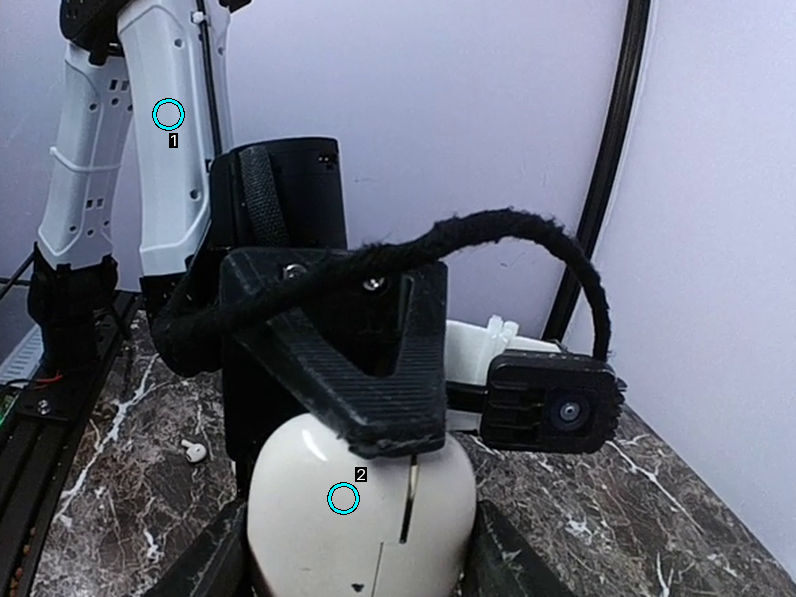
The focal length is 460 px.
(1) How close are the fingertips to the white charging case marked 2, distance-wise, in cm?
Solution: 2.0cm
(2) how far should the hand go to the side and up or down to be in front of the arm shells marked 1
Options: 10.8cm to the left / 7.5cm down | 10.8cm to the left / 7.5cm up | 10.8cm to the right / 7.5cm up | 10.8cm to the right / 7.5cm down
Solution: 10.8cm to the left / 7.5cm up
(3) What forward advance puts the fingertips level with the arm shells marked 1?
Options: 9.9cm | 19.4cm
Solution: 19.4cm
